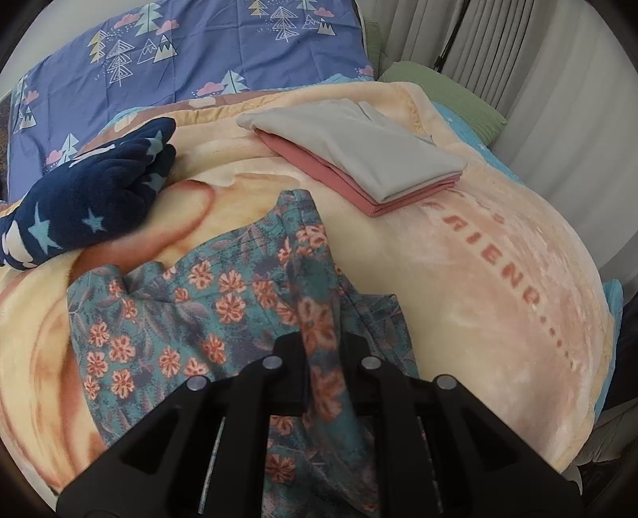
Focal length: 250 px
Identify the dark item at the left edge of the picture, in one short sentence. It is a bundled navy blue fabric item with a light star pattern.
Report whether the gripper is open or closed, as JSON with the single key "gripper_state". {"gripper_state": "closed"}
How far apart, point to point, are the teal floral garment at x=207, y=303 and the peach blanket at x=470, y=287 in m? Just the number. 0.217
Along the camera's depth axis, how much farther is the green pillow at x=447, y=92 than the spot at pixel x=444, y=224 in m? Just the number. 0.429
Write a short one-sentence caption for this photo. A robot gripper handles a patterned piece of fabric above a bed with other folded textiles on it.
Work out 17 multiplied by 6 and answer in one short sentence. 17 multiplied by 6 is 102.
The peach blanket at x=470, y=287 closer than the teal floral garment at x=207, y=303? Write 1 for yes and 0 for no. 0
